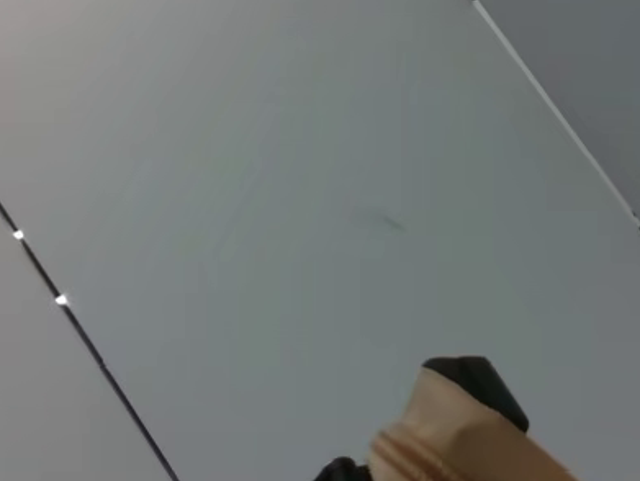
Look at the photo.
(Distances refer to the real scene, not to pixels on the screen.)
What's the distance between point (450, 270) and point (239, 72)? Round it.
Answer:
roughly 9 inches
Quick one: depth of point (524, 342)? Round it.
Answer:
roughly 30 inches
how far away is point (239, 72) from the camera in this shot
Round it.
Answer:
roughly 31 inches
the depth at point (624, 156)? Round it.
Answer:
roughly 30 inches
depth of point (378, 46)
Round it.
Answer:
roughly 31 inches
I'd like the distance from the camera to point (601, 221). Round it.
Answer:
roughly 30 inches
